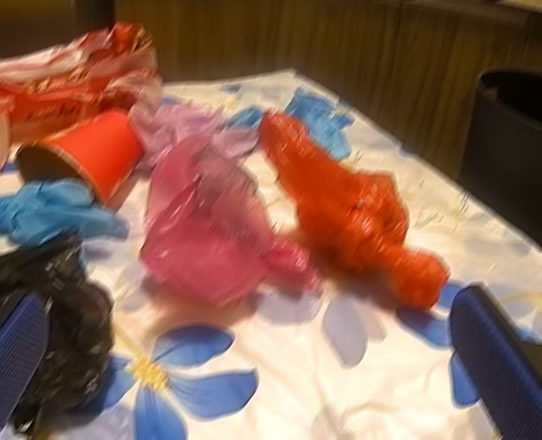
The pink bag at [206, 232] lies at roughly 255 mm from the camera.
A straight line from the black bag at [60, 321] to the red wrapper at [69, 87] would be 284 mm long.
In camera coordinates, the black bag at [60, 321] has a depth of 198 mm.
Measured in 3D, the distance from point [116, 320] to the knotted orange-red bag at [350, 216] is 155 mm.
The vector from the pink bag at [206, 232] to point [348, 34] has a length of 830 mm.
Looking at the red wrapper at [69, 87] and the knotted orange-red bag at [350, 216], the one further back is the red wrapper.
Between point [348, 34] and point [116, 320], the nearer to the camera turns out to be point [116, 320].
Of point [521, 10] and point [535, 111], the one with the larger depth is point [521, 10].
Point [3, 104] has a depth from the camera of 386 mm.
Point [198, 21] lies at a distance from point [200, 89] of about 414 mm.
